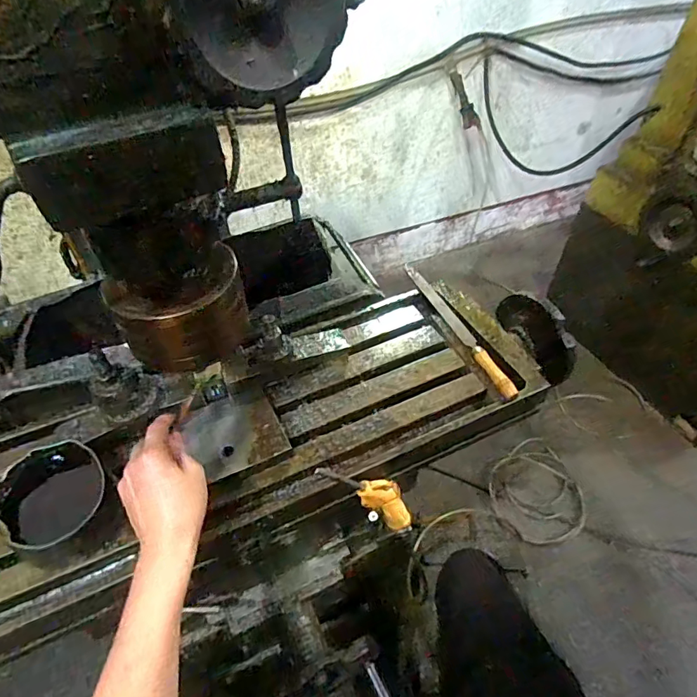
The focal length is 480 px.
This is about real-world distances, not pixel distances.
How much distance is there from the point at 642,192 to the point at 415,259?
0.948 m

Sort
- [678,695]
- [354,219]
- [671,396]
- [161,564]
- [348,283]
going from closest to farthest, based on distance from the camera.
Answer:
[161,564] → [348,283] → [678,695] → [671,396] → [354,219]

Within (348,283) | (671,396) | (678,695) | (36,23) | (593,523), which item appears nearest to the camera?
(36,23)

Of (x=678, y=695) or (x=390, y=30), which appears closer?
(x=678, y=695)

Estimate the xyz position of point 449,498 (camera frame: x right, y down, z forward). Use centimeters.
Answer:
(29.9, 44.7, 141.8)

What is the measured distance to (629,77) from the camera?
181.5cm

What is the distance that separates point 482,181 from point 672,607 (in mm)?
1639

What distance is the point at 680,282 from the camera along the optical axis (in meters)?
1.403

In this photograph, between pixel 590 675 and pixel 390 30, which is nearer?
pixel 590 675

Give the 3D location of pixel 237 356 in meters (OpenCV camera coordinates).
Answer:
(-0.132, 0.010, 0.563)

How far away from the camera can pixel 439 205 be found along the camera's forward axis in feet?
6.911

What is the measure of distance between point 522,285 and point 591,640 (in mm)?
1535

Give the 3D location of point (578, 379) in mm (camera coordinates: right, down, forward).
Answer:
(794, 108, 1659)

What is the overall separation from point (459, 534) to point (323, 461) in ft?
2.744

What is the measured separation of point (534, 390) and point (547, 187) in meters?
2.041

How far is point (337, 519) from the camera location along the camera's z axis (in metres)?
0.641

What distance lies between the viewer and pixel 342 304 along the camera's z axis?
0.704m

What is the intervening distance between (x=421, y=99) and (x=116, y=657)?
71.08 inches

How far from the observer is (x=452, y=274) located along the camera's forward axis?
2.297m

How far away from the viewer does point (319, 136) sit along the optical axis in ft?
5.365

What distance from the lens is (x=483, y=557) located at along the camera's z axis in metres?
0.696

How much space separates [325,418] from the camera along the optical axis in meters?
0.570

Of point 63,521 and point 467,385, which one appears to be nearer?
point 63,521
